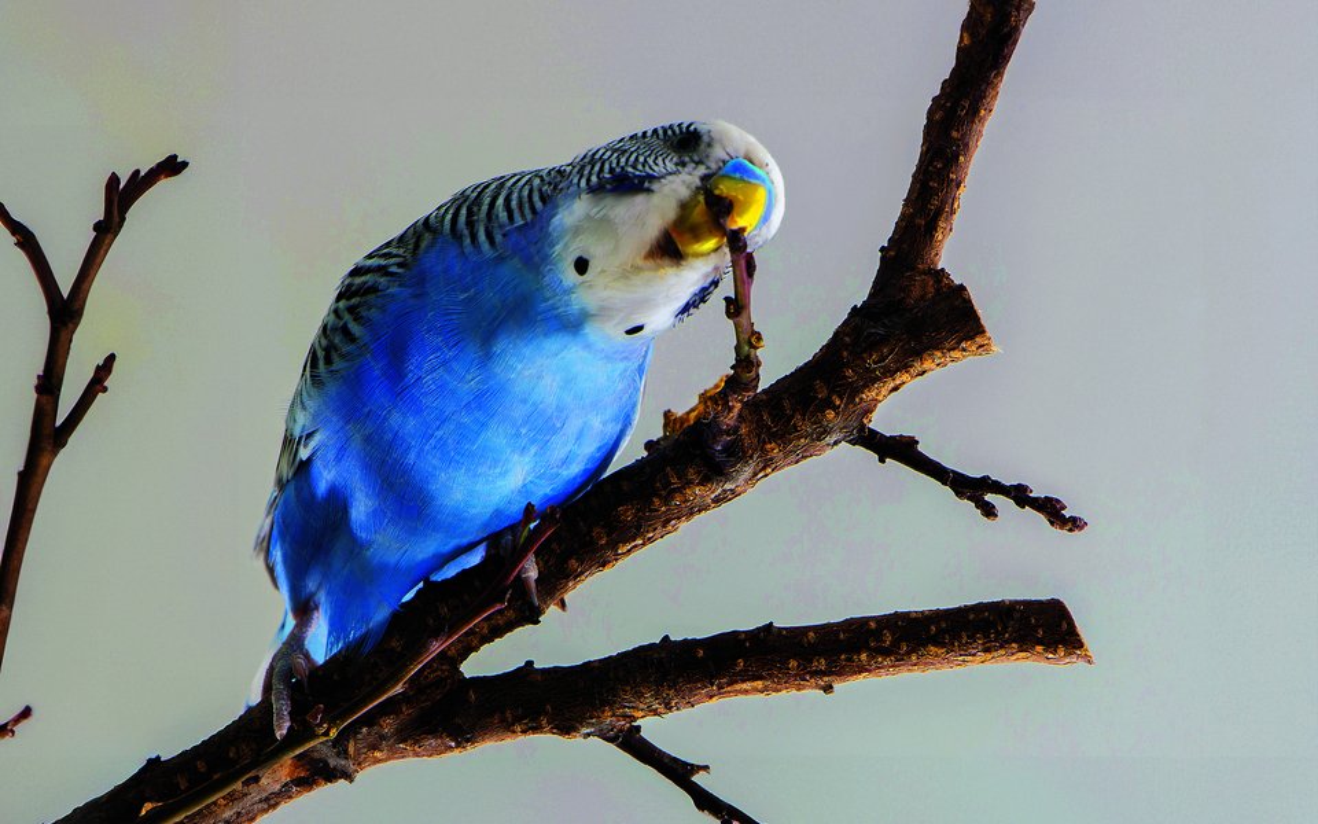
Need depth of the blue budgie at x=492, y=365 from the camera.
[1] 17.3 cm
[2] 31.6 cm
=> 2
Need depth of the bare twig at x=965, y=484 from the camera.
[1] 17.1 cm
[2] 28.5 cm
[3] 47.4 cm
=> 2
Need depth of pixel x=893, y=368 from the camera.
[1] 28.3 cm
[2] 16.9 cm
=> 1
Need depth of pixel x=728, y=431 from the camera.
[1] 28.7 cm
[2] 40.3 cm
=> 1
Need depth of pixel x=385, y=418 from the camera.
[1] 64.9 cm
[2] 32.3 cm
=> 2
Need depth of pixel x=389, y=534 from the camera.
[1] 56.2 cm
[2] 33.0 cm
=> 2
